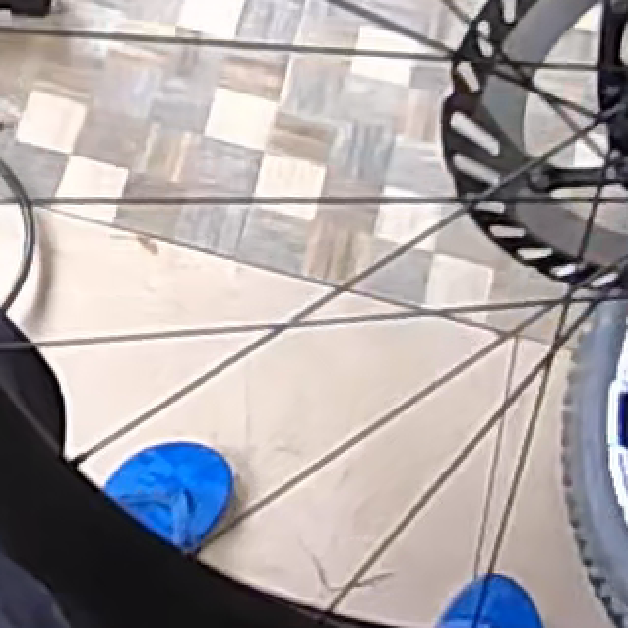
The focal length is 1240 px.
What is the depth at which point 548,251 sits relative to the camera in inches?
19.09

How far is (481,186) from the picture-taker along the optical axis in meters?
0.46

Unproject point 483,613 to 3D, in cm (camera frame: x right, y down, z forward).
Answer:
(15.3, 27.5, 117.4)

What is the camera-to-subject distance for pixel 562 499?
1.20 m

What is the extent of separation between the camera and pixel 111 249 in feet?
4.17

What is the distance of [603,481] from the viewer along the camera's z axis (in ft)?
3.87

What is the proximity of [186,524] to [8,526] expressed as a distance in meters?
0.64

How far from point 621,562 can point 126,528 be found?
2.250ft

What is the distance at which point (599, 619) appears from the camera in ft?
3.63

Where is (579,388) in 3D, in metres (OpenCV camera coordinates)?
(0.256, 0.073, 1.256)

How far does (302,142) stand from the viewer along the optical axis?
1.36 metres

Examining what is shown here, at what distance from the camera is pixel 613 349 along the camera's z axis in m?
1.24

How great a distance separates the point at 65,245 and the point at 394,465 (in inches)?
15.68

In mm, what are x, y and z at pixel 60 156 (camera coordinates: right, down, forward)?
(-270, -168, 1301)

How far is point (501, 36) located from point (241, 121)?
94.1cm

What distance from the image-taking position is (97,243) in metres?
1.27

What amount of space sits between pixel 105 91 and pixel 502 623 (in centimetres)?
68.2

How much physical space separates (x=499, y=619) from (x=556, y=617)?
0.05 m
